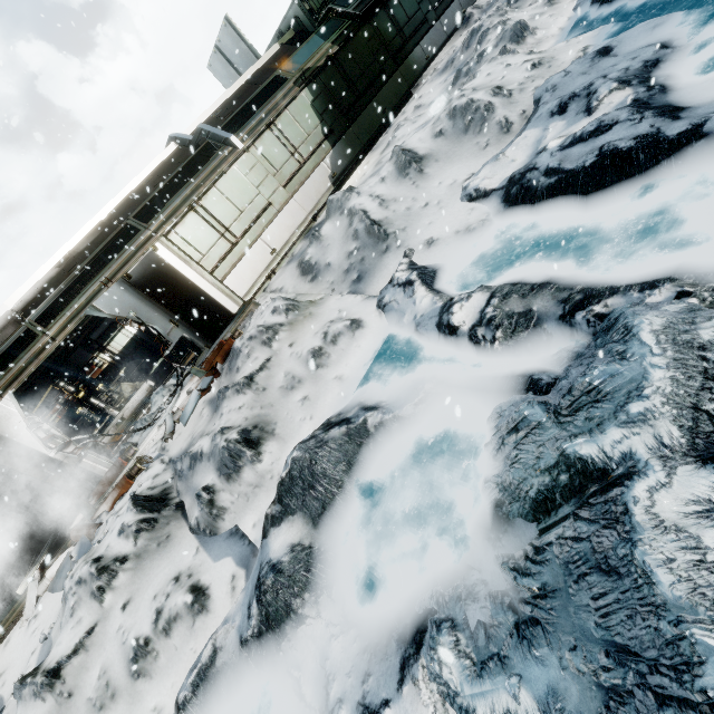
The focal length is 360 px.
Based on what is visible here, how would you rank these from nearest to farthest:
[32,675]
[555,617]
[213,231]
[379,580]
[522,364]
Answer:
1. [555,617]
2. [379,580]
3. [522,364]
4. [32,675]
5. [213,231]

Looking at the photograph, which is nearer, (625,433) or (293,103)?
(625,433)

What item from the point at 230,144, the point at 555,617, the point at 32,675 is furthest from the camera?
the point at 230,144

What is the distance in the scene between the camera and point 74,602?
5.54 metres

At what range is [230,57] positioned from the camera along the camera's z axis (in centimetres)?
1700

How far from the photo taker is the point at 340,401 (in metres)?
6.06

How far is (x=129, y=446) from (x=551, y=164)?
10302mm

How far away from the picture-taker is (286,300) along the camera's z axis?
319 inches

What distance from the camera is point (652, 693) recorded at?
69.7 inches

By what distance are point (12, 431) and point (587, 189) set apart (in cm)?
1141

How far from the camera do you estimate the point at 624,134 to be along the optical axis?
4699mm

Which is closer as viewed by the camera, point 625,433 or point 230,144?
point 625,433

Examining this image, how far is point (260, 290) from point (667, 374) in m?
10.0

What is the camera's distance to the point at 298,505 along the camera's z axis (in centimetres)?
474

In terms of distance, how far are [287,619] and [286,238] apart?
10.0 meters

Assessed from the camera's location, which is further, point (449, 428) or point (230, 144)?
point (230, 144)

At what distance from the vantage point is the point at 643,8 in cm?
767

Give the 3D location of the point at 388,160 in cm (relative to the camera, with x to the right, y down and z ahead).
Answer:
(88, -546, 989)

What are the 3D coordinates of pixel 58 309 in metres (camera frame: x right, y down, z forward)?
(-10.38, -1.65, 12.42)

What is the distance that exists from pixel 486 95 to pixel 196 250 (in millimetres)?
8214

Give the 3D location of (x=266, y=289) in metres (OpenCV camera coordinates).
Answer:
(-2.75, -2.04, 10.80)

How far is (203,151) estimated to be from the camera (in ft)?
38.7

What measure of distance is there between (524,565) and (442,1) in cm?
2028
